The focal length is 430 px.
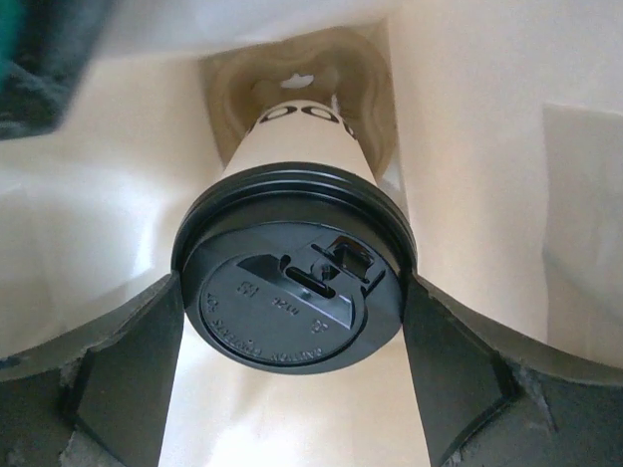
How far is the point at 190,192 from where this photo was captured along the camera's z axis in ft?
0.912

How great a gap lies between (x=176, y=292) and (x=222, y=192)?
0.034 metres

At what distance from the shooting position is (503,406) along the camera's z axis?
0.076m

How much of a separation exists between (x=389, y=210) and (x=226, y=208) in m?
0.052

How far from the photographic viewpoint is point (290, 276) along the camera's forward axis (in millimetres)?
136

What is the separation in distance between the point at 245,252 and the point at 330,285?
2.9 centimetres

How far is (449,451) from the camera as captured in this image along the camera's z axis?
102 mm

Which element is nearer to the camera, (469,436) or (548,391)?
(548,391)

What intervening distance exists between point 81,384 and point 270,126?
143mm

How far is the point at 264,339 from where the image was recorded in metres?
0.147

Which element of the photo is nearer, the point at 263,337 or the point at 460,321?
the point at 460,321

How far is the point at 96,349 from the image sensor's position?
0.081 m

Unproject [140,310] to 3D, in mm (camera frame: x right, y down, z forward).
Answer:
(-43, 19, 106)

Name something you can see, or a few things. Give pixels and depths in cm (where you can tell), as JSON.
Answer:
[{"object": "cardboard holder", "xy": [228, 89]}, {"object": "black lid", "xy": [292, 278], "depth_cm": 13.6}]

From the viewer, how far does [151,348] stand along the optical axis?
0.108m

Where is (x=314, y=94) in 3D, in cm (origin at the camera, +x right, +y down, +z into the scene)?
(0.2, -8.6, 26.6)

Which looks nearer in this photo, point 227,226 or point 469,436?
point 469,436

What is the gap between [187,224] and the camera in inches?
5.48
